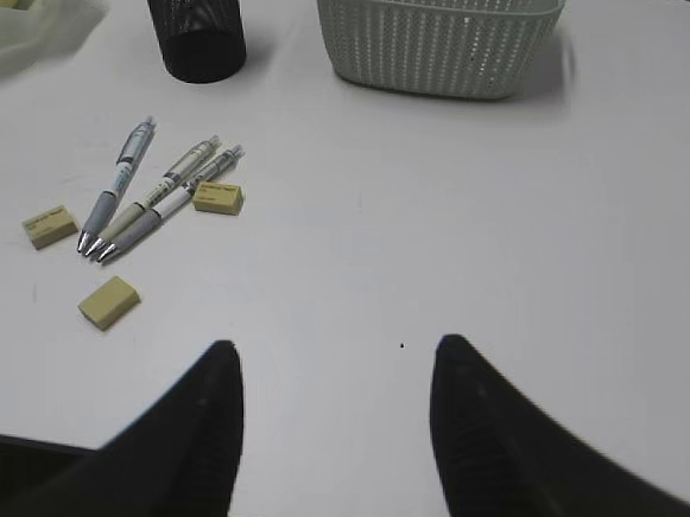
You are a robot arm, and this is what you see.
How far should the hand move laterally to line up with the eraser located at x=112, y=301 (cm)? No need to be exact. -> 14 centimeters to the left
I need the distance between the fingertips and the pen holder located at x=198, y=32. Answer in cm. No need to be exact. -> Roughly 44 centimeters
Forward distance along the gripper's pointing direction, fingertips to the eraser located at x=112, y=301 (cm)? No need to be exact. -> Roughly 23 centimeters
